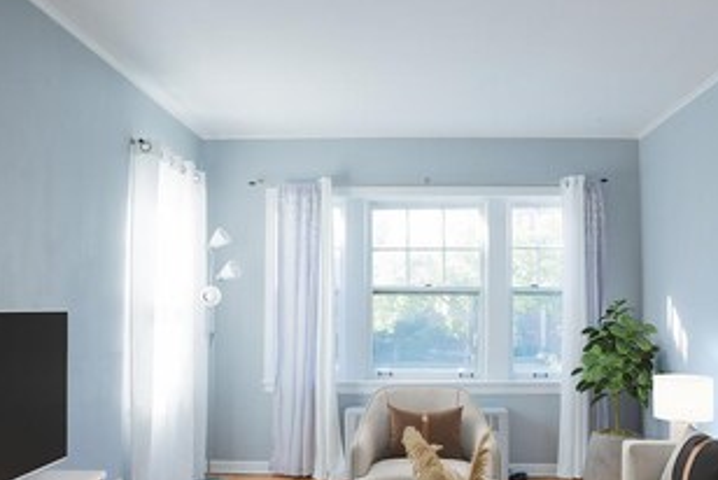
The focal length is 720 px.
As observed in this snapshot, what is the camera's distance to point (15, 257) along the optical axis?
3.27 meters

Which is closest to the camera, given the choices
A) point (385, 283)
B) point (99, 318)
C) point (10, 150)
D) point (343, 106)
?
point (10, 150)

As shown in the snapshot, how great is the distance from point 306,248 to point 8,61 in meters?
2.86

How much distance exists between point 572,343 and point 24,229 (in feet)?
13.1

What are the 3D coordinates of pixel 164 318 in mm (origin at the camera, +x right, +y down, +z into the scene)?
(-1266, 525, 4795)

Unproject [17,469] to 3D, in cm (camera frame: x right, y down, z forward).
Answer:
(-134, 92, 288)

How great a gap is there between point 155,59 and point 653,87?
3082mm

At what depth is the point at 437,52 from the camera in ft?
13.2

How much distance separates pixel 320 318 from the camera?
5739 millimetres

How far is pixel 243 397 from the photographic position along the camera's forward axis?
586cm

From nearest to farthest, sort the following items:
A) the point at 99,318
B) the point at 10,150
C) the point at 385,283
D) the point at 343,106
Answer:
the point at 10,150, the point at 99,318, the point at 343,106, the point at 385,283

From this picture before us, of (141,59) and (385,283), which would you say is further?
(385,283)

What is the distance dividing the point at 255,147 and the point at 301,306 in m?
1.37

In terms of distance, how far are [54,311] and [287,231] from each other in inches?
99.7

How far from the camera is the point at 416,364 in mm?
5977

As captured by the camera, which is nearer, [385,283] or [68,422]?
[68,422]

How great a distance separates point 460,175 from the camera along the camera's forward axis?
19.5 feet

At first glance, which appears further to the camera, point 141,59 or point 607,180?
point 607,180

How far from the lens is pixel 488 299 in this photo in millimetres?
5915

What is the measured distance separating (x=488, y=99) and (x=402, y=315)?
200 centimetres

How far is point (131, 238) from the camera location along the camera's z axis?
4.44 m

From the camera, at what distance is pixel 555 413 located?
18.7 feet

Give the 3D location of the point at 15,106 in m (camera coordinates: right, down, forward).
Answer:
(-1.51, -0.58, 3.34)
